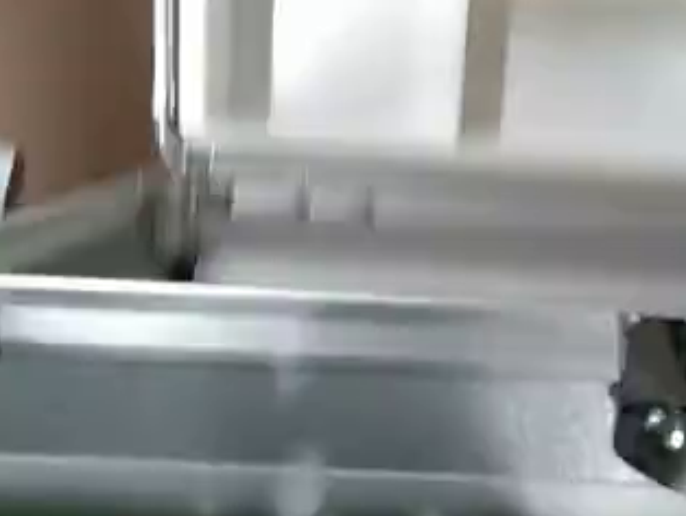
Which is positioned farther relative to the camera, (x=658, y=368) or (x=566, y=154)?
(x=566, y=154)

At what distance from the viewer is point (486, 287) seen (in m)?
0.244

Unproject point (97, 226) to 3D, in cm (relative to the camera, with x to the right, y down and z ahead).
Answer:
(-5.6, -0.8, 20.4)

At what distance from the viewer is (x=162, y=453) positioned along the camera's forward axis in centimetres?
10.7

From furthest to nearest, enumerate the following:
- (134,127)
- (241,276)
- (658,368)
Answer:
(134,127), (241,276), (658,368)

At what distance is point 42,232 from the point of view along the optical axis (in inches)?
6.88

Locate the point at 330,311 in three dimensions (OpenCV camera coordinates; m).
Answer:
(-0.001, 0.006, 0.102)

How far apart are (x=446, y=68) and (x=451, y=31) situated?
0.039 feet

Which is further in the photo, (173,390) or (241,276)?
(241,276)

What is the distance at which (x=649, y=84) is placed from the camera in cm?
26.7

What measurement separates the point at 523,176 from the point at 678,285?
60 millimetres

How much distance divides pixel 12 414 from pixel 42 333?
0.011 metres

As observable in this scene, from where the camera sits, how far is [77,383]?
10.7 centimetres

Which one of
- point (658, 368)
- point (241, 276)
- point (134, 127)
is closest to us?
point (658, 368)

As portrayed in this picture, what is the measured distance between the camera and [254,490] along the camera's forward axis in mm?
107

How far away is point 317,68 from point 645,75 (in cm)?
10.7

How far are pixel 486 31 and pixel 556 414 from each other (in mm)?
193

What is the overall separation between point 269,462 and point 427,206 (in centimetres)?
17.3

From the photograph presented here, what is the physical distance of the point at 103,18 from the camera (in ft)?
1.245

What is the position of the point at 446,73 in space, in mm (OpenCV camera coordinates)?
(34, -60, 273)

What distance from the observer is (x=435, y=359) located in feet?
0.332

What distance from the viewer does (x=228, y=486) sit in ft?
0.352

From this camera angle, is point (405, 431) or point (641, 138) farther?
point (641, 138)
